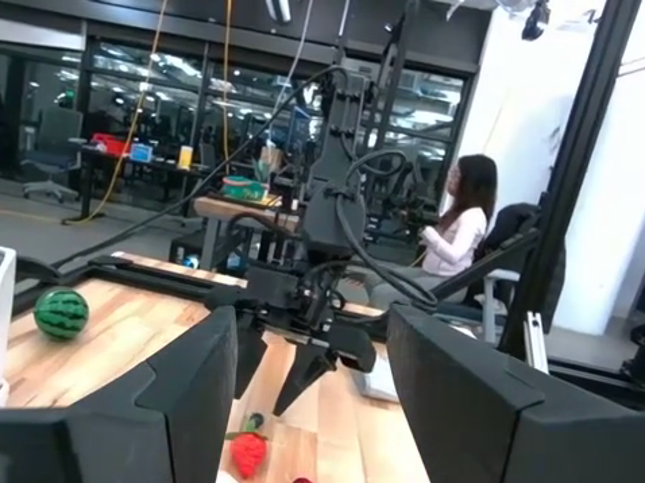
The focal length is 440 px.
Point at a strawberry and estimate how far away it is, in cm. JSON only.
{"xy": [247, 447], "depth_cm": 37.6}
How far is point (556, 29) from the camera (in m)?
3.890
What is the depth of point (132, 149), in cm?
441.4
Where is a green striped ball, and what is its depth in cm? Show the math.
Position in the image: (62, 310)
Endpoints: (61, 289), (61, 339)
Apparent span = 339 - 289 = 50 px
Physical span ≈ 6.0 cm
Depth = focal length × physical span / apparent span = 440 × 6.0 / 50 = 52.8 cm
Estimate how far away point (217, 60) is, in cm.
452.6
